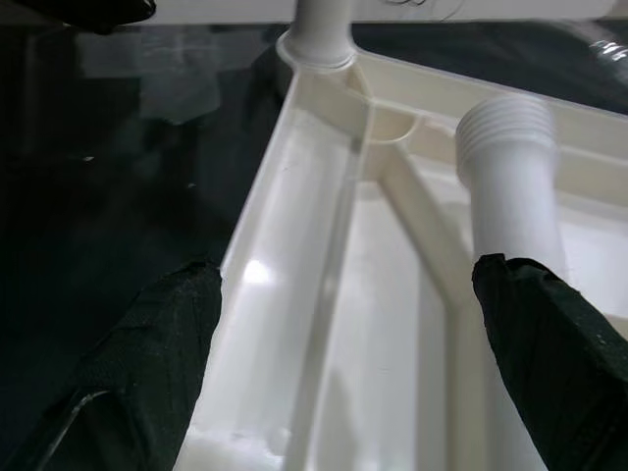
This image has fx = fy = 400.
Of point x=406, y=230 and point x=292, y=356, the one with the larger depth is point x=406, y=230.
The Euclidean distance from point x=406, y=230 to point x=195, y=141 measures 5.7 in.
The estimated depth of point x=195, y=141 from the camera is 10.2 in.
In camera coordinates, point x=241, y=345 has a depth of 7.0 in.
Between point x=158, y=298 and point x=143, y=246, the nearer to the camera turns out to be point x=158, y=298.
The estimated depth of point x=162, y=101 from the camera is 10.9 in.
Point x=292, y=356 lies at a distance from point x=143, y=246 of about 3.9 in.
